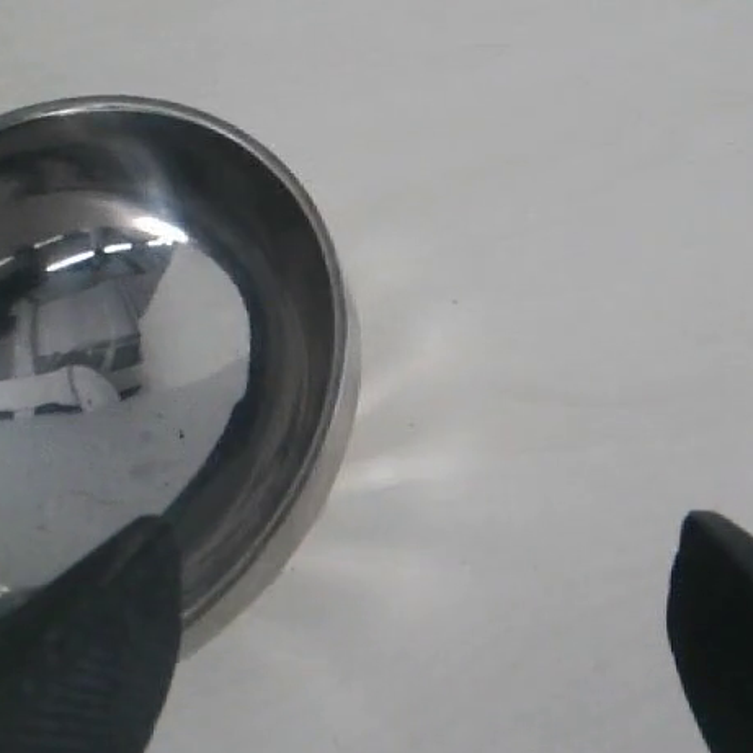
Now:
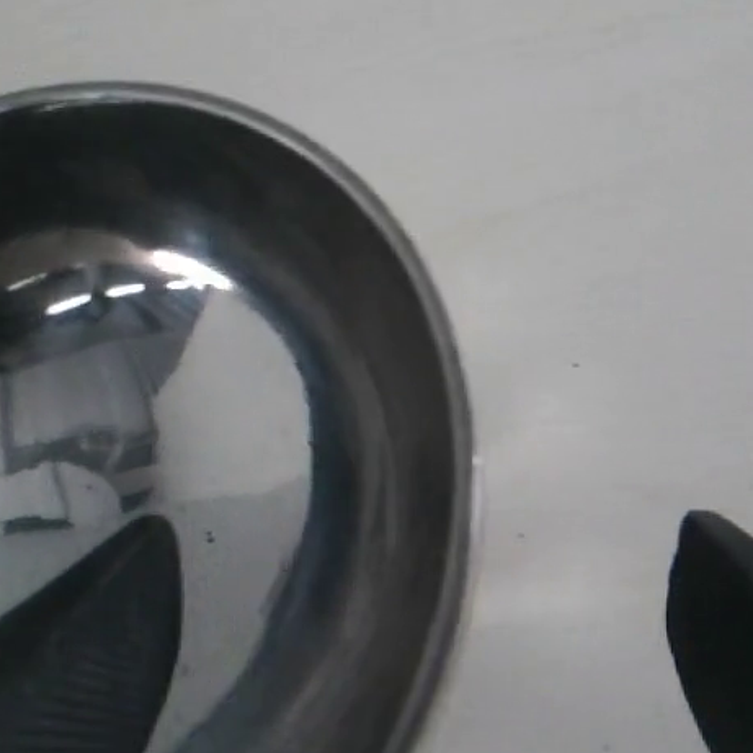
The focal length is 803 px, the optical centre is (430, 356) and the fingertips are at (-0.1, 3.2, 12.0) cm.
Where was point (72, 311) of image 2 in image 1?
[81, 262]
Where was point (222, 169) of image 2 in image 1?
[187, 159]
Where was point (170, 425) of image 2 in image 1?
[151, 340]
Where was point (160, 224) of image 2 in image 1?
[143, 199]
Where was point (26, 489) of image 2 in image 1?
[49, 385]
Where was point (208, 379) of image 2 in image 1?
[177, 307]
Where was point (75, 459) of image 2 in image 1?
[83, 363]
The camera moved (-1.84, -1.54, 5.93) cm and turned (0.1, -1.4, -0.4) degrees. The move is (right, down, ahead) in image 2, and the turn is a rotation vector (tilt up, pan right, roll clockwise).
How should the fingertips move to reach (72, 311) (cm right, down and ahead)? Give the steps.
Match in image 1: (81, 262)
Lens distortion: small
With the camera's turn undone = (81, 262) rotated by (-0.1, 1.4, 0.4) degrees = (105, 262)
Disparity in y = 262 - 311 = -49 px
Pixels from centre = 262 - 356 = -94 px
Depth = (focal length × move down - pixels from centre × move ahead) / disparity = (803 × (-1.54) - (-94) × 5.93) / (-49) = (-1236.62 - (-557.42)) / (-49) = -679.2 / (-49) = 13.9 cm
Right of the camera = (x - centre x) × depth / focal length = (72 - 430) × 13.9 / 803 = -6.2 cm
Down from the camera = (y - centre y) × depth / focal length = (311 - 356) × 13.9 / 803 = -0.8 cm
From the fingertips = (right, down, depth) - fingertips = (-6.2, -0.8, 13.9) - (-0.1, 3.2, 12.0) = (-6.1, -4.0, 1.9) cm
If I closed now, would that point be between the fingertips? no
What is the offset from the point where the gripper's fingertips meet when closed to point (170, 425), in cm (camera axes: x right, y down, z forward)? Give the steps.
Match in image 1: (151, 340)
Lens distortion: small
With the camera's turn undone = (151, 340) rotated by (-0.1, 1.4, 0.4) degrees = (173, 340)
Disparity in y = 340 - 425 = -85 px
Pixels from centre = 340 - 356 = -16 px
Depth = (focal length × move down - pixels from centre × move ahead) / disparity = (803 × (-1.54) - (-16) × 5.93) / (-85) = (-1236.62 - (-94.88)) / (-85) = -1141.74 / (-85) = 13.4 cm
Right of the camera = (x - centre x) × depth / focal length = (170 - 430) × 13.4 / 803 = -4.3 cm
Down from the camera = (y - centre y) × depth / focal length = (425 - 356) × 13.4 / 803 = 1.2 cm
From the fingertips = (right, down, depth) - fingertips = (-4.3, 1.2, 13.4) - (-0.1, 3.2, 12.0) = (-4.2, -2.0, 1.4) cm
If I closed now, would that point be between the fingertips? no
